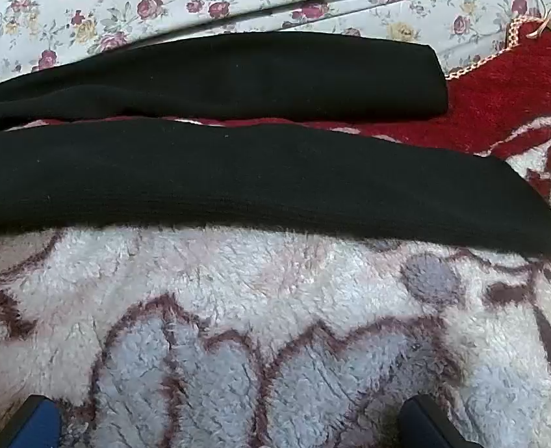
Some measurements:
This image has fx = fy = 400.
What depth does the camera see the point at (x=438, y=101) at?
Somewhere near 30 centimetres.
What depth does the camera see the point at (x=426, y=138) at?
Somewhere near 30 centimetres.
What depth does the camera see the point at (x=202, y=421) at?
Somewhere near 10 centimetres.
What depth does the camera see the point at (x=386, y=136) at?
Somewhere near 29 centimetres.
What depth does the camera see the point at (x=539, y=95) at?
Somewhere near 25 centimetres.
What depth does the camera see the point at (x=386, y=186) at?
Somewhere near 19 centimetres.
